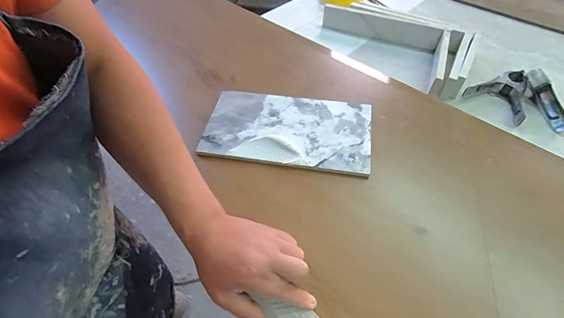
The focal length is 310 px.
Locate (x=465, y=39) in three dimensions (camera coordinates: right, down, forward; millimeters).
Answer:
(428, -279, 726)

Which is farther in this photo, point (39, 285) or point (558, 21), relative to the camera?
point (558, 21)

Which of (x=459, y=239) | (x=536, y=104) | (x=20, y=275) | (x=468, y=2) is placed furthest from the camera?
(x=468, y=2)

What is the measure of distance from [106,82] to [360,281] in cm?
37.4

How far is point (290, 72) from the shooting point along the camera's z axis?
0.639 metres

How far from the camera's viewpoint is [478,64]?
0.763 metres

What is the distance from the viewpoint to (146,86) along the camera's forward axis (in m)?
0.357

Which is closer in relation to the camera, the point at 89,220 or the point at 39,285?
the point at 39,285

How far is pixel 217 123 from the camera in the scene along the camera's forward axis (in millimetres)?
538

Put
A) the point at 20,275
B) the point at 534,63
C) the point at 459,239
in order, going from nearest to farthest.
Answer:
the point at 20,275 < the point at 459,239 < the point at 534,63

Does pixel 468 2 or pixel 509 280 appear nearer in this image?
pixel 509 280

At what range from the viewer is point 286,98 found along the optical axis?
1.874ft

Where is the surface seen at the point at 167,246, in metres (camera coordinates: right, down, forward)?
(-0.516, 0.395, 1.401)

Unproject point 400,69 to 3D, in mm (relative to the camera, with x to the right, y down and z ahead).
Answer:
(280, -212, 734)

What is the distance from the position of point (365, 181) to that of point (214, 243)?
0.802ft

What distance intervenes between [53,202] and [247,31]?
0.567 metres

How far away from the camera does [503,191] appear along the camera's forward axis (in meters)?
0.453

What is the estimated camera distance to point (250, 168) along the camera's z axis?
0.489m

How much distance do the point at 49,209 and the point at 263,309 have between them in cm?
24.3

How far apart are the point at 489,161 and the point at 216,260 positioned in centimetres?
43.2

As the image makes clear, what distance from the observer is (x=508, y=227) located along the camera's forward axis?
42.3 centimetres

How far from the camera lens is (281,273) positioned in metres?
0.335

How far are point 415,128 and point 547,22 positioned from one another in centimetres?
63.5
